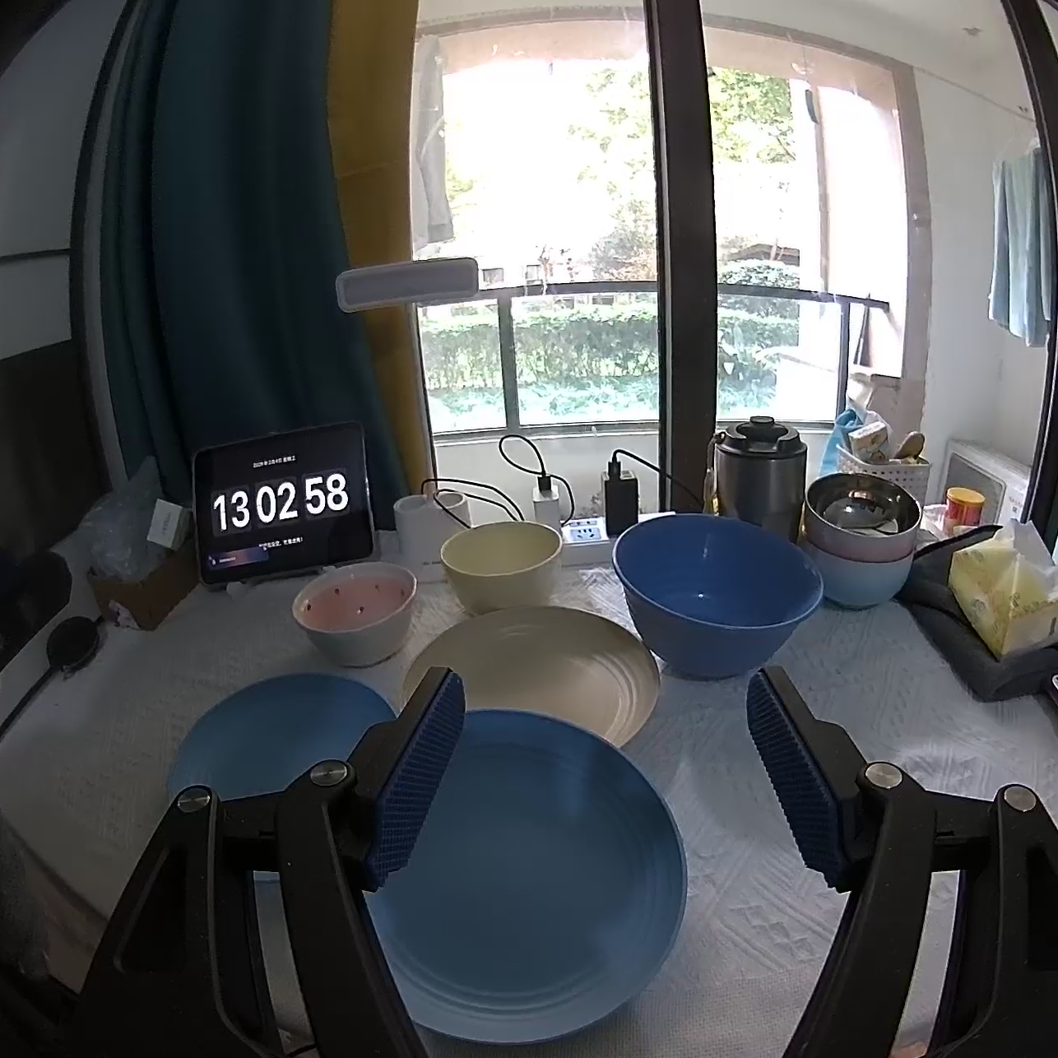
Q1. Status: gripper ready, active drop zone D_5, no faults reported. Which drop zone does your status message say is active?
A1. D_5

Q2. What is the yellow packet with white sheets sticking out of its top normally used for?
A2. Wiping hands, faces or spills

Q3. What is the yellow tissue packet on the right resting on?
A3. A dark grey cloth

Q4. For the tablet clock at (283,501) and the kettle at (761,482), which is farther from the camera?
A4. the tablet clock

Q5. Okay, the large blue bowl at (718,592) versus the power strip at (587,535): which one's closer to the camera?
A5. the large blue bowl

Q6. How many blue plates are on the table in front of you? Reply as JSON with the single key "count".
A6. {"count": 2}

